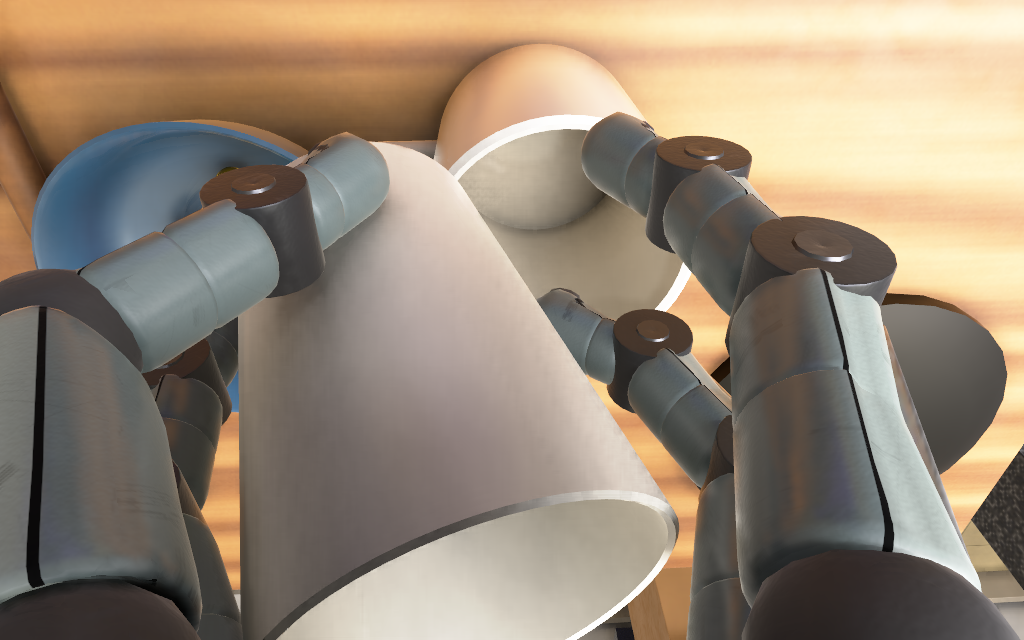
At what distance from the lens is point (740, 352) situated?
73mm

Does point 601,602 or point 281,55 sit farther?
point 281,55

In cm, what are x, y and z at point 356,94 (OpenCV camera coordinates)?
(-6.5, -9.4, 26.1)

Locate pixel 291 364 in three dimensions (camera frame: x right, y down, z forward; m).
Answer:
(-0.035, 0.007, 0.100)

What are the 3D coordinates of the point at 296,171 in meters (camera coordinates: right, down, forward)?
(-0.035, -0.024, 0.102)

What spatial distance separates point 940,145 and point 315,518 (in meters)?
0.322

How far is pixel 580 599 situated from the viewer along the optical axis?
0.125 m

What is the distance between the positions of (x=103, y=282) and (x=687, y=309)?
297 mm

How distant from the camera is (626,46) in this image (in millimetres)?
255

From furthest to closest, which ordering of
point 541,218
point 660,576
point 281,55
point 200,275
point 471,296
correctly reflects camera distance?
point 660,576 > point 541,218 > point 281,55 > point 471,296 > point 200,275

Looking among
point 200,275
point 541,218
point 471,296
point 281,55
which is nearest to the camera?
point 200,275

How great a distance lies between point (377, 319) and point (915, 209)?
1.005 feet

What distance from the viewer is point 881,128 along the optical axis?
281 millimetres

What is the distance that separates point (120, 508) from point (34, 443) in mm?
10

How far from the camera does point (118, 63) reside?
25.0cm

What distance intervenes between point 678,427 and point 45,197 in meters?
0.240

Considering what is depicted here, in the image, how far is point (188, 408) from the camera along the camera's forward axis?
0.371 feet

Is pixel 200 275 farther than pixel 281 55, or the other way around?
pixel 281 55

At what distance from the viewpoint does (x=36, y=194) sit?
26.7 cm

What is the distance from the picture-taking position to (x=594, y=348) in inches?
5.11

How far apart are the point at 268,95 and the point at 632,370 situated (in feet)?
0.691

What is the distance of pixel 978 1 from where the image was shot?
0.252 metres

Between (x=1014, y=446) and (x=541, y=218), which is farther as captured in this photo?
(x=1014, y=446)
